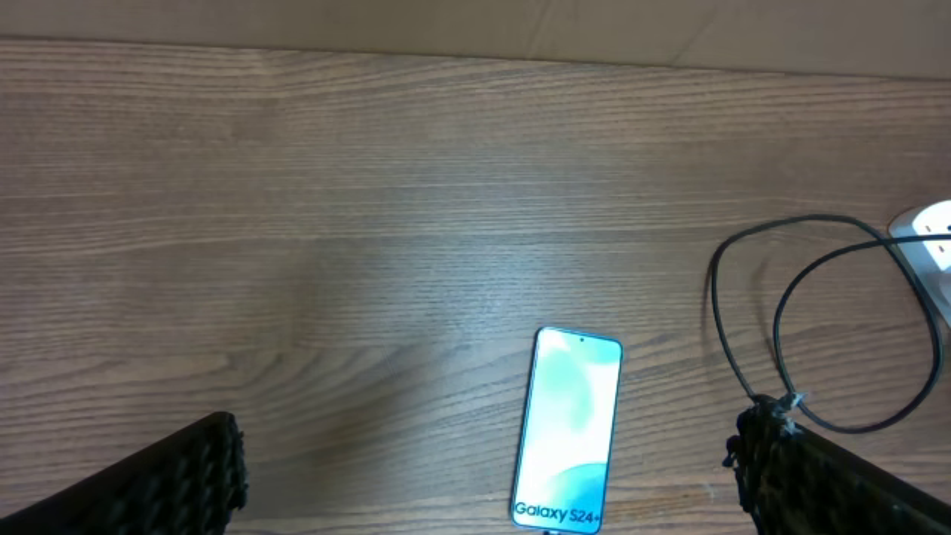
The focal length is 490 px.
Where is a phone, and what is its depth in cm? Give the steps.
Pixel: (559, 491)
Edge pixels: (524, 425), (610, 437)
Size in the image = sqrt((610 - 524)^2 + (437 - 425)^2) = 87 px
Physical size: about 7.3 cm
Depth = focal length * physical size / size in the image = 490 * 7.3 / 87 = 41.1 cm
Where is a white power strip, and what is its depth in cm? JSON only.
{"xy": [923, 222], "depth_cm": 45.4}
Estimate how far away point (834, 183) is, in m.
0.476
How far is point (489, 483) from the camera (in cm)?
38.4
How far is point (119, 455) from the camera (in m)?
0.346
